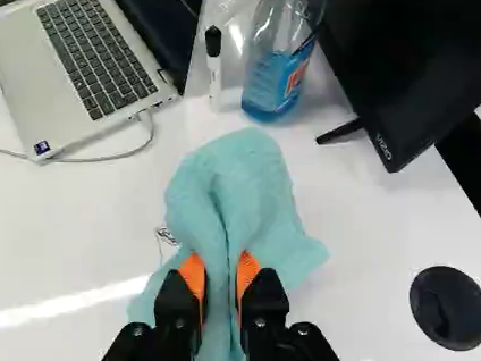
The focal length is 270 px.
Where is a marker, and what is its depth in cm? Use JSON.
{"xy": [213, 35], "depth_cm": 29.0}
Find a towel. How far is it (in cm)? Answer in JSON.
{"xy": [228, 196], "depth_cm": 15.4}
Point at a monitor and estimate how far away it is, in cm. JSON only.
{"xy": [438, 15], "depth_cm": 21.7}
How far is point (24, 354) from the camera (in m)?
0.282
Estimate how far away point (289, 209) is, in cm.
19.1
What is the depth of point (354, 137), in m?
0.380
